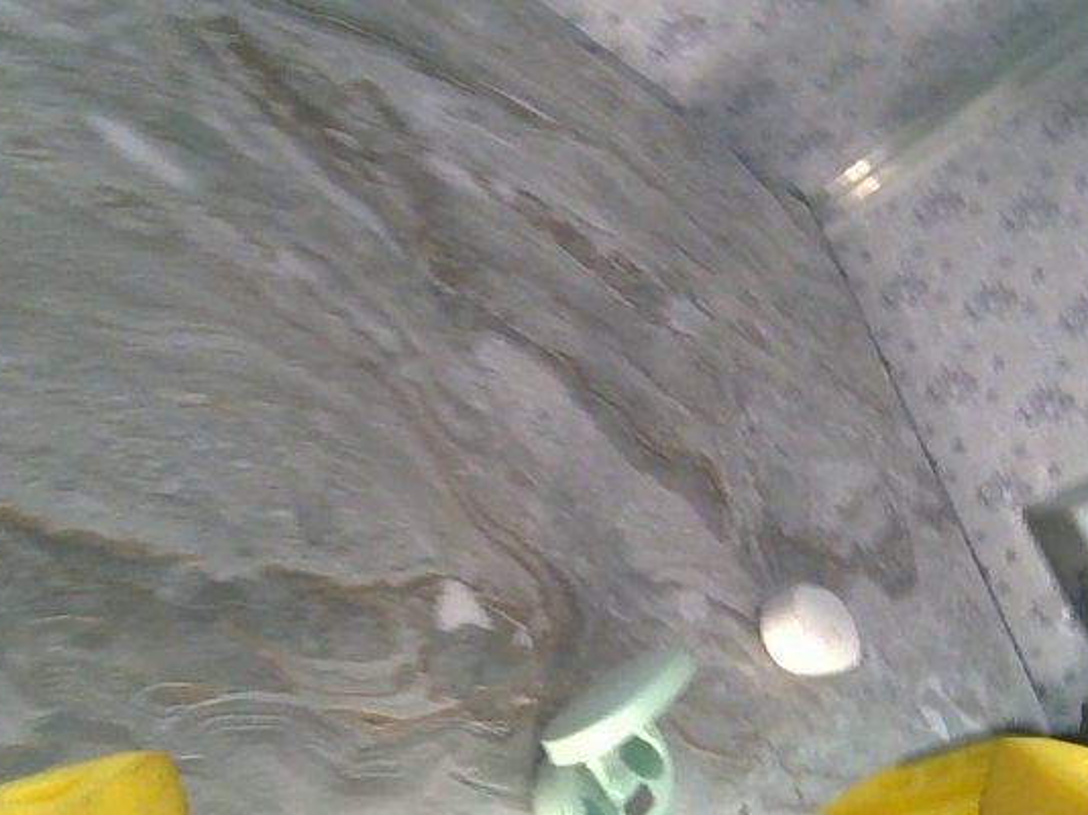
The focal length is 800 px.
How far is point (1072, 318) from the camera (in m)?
0.723
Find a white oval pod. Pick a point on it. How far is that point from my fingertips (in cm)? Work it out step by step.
Where the fingertips would meet: at (577, 791), depth ~ 9.3 cm
White oval pod: at (811, 630), depth ~ 37.8 cm
Ahead = object depth - fingertip depth = 37.8 - 9.3 = 28.5 cm
Right of the fingertips ~ 11.5 cm
Down from the fingertips ~ 3.1 cm
Total distance = sqrt(ahead**2 + right**2 + down**2) = sqrt(28.5**2 + 11.5**2 + 3.1**2) = 30.9 cm
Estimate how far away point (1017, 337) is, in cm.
75.5
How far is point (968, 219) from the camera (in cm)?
79.2
